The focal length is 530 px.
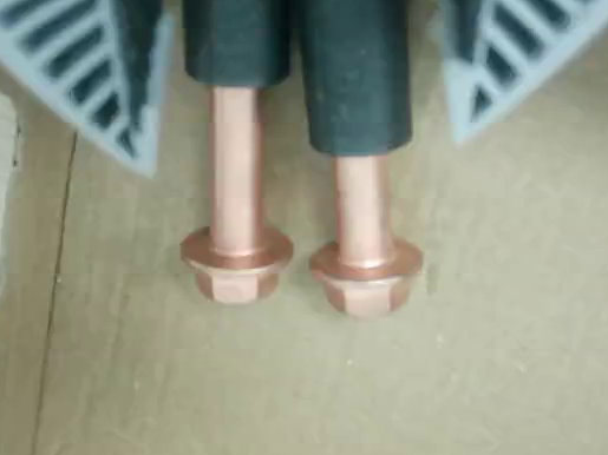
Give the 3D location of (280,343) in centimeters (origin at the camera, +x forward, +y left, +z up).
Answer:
(12.5, 0.5, -2.7)

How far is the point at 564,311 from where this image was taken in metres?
0.109

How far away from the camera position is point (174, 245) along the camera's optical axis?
0.126 metres

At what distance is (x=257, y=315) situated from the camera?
0.126m

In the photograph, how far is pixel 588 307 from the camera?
10.7cm

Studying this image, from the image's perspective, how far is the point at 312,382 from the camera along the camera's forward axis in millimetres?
125

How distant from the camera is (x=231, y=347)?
4.98 inches

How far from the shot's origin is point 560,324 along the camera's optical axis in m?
0.109

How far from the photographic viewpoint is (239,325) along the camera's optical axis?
12.6 cm
